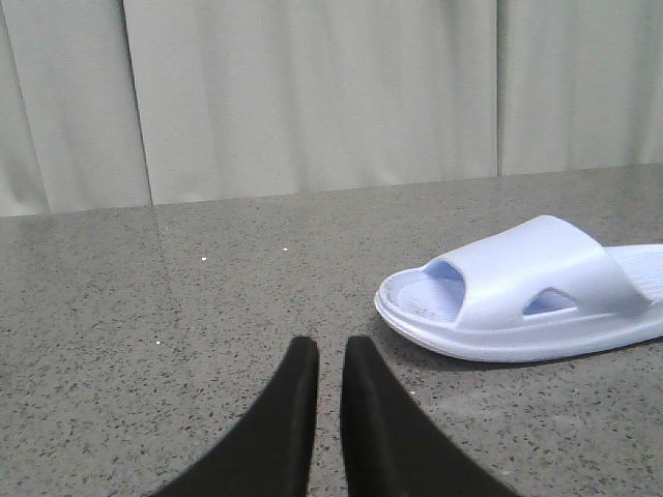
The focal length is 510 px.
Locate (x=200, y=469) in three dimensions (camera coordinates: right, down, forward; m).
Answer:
(-0.017, 0.031, 0.065)

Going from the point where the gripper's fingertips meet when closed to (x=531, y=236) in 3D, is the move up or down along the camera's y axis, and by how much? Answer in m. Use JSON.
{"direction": "up", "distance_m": 0.028}

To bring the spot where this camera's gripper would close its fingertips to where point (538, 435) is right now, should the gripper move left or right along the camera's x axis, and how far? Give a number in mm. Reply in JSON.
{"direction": "right", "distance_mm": 93}

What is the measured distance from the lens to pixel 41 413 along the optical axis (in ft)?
0.88

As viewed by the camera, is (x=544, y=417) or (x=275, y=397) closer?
(x=275, y=397)

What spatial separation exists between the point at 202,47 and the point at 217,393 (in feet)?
1.36

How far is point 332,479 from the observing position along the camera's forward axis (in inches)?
8.45

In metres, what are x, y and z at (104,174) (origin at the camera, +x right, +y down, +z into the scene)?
(-0.269, -0.063, 0.607)

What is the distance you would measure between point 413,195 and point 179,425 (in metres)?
0.41

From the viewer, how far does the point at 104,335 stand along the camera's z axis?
339 mm

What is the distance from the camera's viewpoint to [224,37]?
0.57 metres

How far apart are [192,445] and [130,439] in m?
0.03

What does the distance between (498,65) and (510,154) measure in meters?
0.11

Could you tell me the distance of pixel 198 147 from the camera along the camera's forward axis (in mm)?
604

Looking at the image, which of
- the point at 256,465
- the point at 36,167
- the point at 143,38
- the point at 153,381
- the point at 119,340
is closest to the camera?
the point at 256,465

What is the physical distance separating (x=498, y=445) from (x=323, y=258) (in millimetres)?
236

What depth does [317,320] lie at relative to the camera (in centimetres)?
33.9

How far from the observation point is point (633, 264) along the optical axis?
0.32 meters

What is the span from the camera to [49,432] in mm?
254

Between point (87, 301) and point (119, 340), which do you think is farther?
point (87, 301)

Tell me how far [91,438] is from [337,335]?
0.14m

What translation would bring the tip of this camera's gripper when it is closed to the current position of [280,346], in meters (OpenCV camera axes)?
(-0.031, 0.039, 0.197)

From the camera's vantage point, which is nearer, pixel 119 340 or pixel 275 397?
pixel 275 397

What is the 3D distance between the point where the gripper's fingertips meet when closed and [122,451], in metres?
0.17

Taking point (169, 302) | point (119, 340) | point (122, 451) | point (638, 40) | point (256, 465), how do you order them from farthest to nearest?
point (638, 40)
point (169, 302)
point (119, 340)
point (122, 451)
point (256, 465)

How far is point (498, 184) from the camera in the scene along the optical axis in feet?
2.01

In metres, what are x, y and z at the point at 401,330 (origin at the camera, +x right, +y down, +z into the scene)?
(0.038, 0.056, 0.277)
